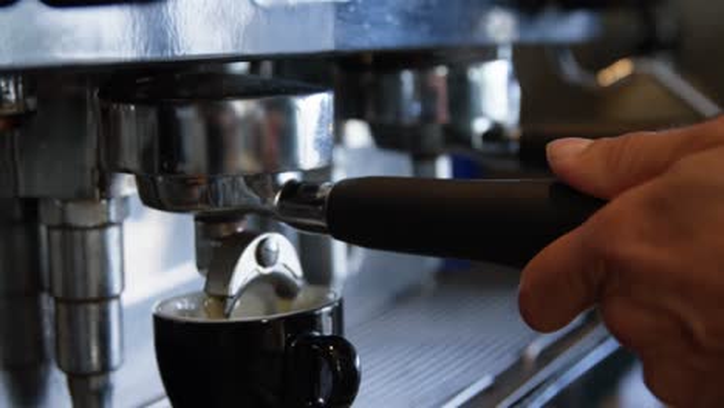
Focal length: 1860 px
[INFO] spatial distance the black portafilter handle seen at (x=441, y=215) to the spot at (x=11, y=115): 17.8 centimetres
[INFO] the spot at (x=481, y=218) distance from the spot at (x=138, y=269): 26.0 centimetres
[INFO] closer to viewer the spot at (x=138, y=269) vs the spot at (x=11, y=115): the spot at (x=11, y=115)
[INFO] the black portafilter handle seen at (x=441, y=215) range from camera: 60.8 centimetres
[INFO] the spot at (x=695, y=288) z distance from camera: 53.4 centimetres
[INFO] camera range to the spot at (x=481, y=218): 59.7 centimetres
